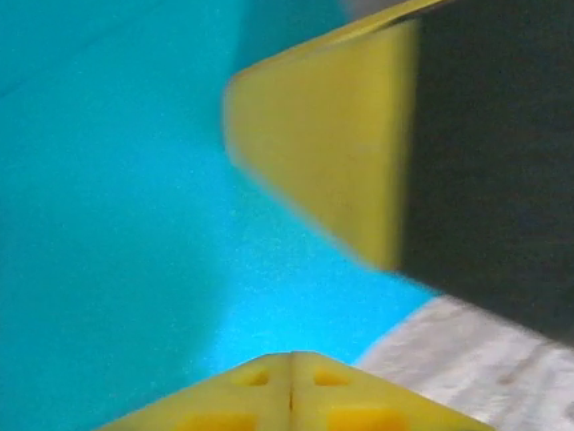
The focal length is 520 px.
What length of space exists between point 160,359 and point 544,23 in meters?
0.09

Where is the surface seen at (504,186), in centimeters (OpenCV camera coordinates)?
(2.8, -0.4, 6.8)

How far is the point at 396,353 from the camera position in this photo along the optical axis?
150 millimetres

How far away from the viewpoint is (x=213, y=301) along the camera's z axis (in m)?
0.11

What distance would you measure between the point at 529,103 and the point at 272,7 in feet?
0.18

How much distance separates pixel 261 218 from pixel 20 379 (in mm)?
52

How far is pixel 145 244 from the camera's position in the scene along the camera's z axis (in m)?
0.10

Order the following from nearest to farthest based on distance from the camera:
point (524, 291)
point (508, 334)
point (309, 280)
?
point (524, 291)
point (309, 280)
point (508, 334)

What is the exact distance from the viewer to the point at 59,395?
9.2 centimetres

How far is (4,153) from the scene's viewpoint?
77 mm

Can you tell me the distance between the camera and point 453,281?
75mm

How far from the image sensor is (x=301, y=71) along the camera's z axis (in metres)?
0.08

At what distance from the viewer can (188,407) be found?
73 millimetres

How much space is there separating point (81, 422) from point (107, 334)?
17 mm

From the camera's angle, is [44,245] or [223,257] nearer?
[44,245]

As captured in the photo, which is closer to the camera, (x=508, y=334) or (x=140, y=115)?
(x=140, y=115)

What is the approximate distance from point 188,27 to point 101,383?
0.07 metres

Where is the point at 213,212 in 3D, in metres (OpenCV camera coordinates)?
(-0.014, -0.001, 0.102)

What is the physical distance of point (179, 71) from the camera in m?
0.09

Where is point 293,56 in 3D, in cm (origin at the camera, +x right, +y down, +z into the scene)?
(0.1, -2.6, 8.4)

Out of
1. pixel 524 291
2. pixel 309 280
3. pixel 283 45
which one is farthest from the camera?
pixel 309 280

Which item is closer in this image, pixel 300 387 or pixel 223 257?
pixel 300 387

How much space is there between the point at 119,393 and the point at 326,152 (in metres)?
0.06
